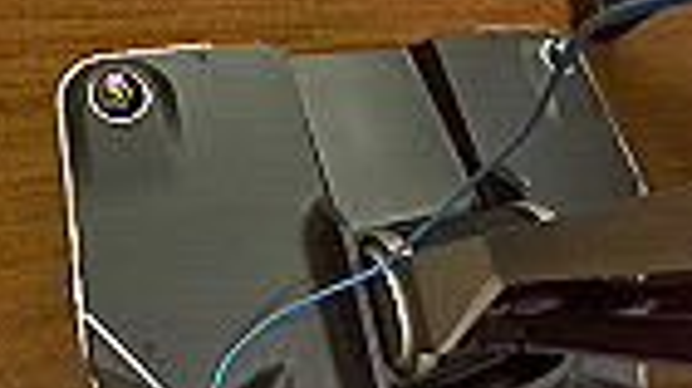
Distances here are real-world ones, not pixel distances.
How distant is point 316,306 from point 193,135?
20.0 centimetres

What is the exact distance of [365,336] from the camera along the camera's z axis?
370 mm

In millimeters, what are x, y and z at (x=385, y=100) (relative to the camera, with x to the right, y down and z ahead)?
(48, -115, 547)

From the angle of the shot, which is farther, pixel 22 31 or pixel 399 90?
pixel 22 31

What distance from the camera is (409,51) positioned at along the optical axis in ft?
1.950

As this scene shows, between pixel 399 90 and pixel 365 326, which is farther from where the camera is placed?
pixel 399 90

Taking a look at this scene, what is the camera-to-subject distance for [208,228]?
40.4 centimetres

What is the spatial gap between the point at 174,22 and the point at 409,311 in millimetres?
620

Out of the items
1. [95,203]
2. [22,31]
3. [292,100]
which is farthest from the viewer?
[22,31]

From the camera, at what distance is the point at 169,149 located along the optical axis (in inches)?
16.44

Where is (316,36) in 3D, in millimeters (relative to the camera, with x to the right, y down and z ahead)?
(-46, -247, 700)

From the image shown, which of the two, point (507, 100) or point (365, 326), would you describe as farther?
point (507, 100)

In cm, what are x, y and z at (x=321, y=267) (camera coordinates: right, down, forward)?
(-2.2, 6.7, 40.8)

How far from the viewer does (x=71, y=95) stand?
410mm

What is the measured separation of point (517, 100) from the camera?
21.99 inches

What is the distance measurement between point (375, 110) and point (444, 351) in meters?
0.308

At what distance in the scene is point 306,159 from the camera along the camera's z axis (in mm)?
447

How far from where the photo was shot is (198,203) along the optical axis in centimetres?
40.9

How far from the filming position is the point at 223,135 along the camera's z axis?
43.6cm

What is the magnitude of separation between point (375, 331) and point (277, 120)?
0.749 feet

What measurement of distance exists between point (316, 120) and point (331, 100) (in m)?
0.035

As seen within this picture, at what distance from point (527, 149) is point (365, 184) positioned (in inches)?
8.23

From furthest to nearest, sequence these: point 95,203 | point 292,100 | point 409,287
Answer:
point 292,100 > point 95,203 > point 409,287
